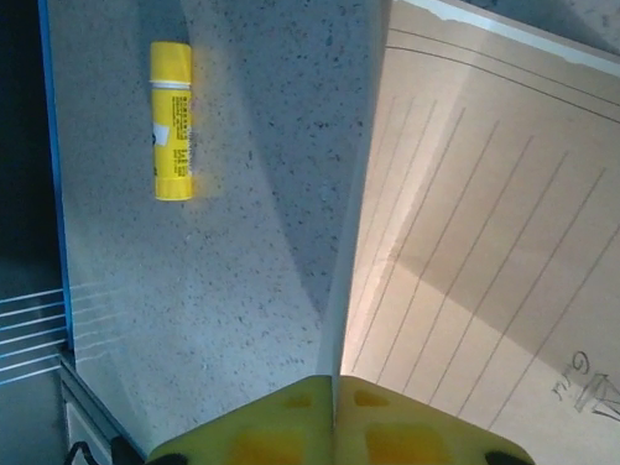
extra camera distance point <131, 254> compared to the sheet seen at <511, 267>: 27.3cm
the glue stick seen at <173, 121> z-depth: 31.1cm
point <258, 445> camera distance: 7.3cm
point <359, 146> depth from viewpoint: 21.4cm
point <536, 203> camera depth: 15.6cm
